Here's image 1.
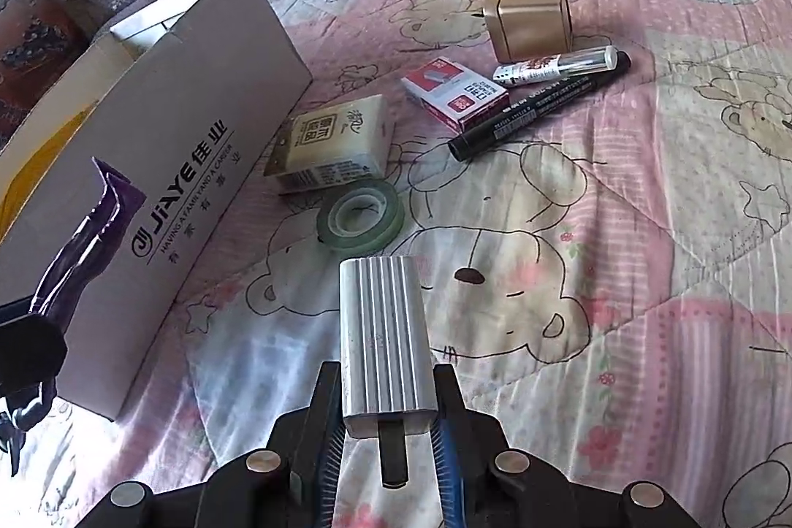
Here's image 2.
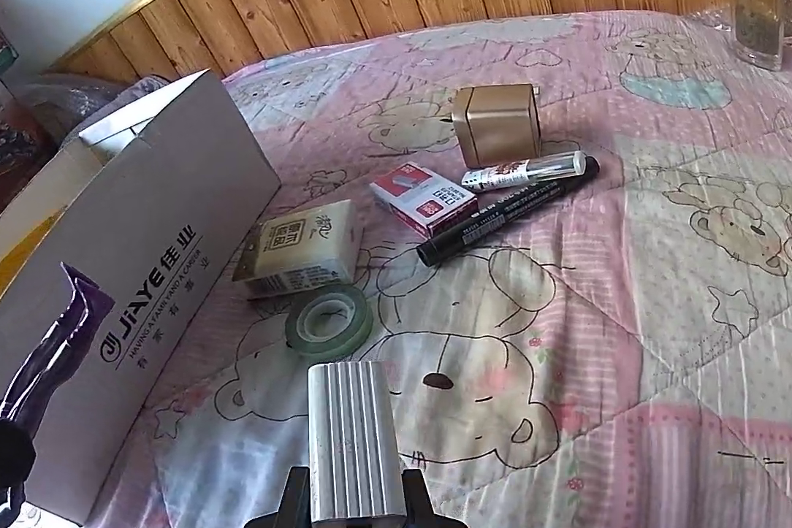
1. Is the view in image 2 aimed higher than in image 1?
yes
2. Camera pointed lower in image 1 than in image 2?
yes
